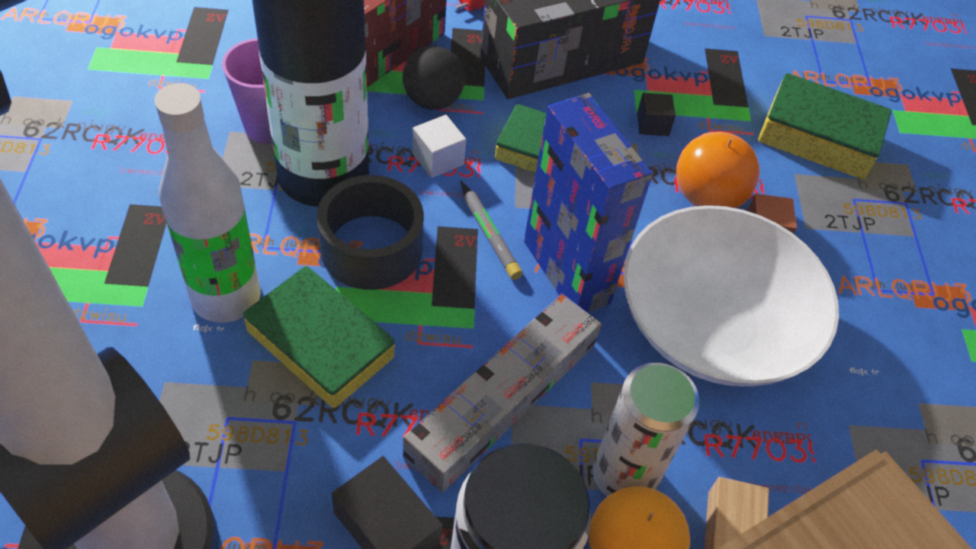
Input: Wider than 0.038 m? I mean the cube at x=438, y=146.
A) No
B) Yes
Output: B
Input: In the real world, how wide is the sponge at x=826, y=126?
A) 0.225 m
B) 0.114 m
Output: B
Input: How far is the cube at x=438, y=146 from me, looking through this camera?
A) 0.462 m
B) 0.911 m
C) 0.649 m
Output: B
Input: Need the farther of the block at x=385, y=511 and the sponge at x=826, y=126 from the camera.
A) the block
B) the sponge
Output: B
